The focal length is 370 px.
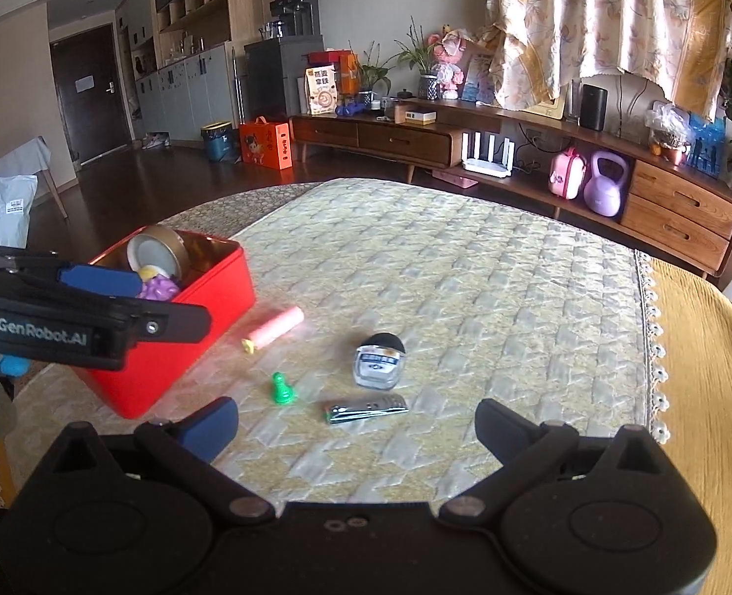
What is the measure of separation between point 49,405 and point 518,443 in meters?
0.384

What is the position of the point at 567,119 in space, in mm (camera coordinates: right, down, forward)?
(957, -858, 1411)

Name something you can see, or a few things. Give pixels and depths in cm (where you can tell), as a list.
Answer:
- yellow cloth (701, 373)
- black cap (382, 341): 28.8 cm
- red tin box (208, 294): 29.4 cm
- pink tube (274, 331): 30.9 cm
- nail clipper (366, 408): 24.8 cm
- green pawn (283, 389): 25.8 cm

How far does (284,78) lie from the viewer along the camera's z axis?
79.73 inches

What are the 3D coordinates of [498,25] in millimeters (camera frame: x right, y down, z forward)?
(603, -1244, 1253)

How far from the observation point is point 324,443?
0.758ft

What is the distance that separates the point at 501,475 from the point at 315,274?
34.6 cm

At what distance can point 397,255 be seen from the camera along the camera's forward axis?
0.419 meters

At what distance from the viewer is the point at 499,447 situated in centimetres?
10.0

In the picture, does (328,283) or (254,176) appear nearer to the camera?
(328,283)

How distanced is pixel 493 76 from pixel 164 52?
11.866 feet

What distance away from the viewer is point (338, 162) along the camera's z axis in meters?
2.238

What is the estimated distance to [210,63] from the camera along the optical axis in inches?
95.11

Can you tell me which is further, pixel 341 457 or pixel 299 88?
pixel 299 88

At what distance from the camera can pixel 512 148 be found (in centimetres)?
154.2

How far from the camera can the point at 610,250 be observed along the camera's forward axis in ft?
1.405

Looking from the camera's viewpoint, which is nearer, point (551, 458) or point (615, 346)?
point (551, 458)

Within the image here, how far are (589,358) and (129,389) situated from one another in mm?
381
